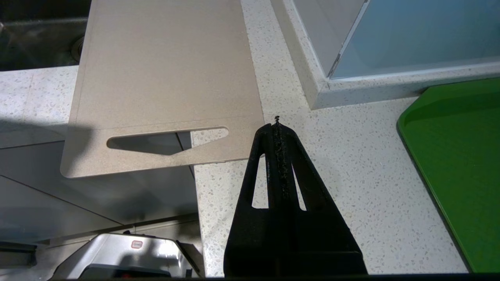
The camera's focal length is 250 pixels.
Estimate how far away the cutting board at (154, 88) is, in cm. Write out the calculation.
Actual size: about 25.3 cm
Edges: (75, 88), (257, 88)
Size in the image = 257 - 75 = 182 px
Distance = focal length * actual size / size in the image = 250 * 25.3 / 182 = 34.8 cm
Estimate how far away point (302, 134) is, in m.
0.343
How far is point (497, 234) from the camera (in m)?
0.291
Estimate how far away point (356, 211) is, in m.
0.299
